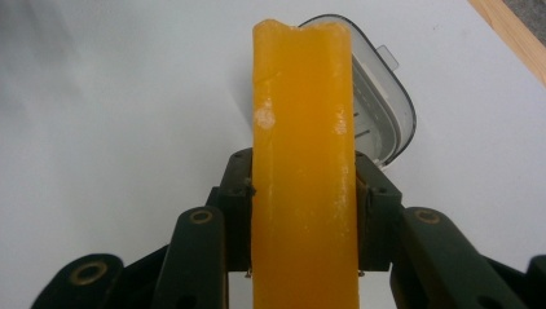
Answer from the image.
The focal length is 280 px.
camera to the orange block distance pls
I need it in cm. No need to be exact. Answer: 8
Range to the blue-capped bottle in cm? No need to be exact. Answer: blue-capped bottle not visible
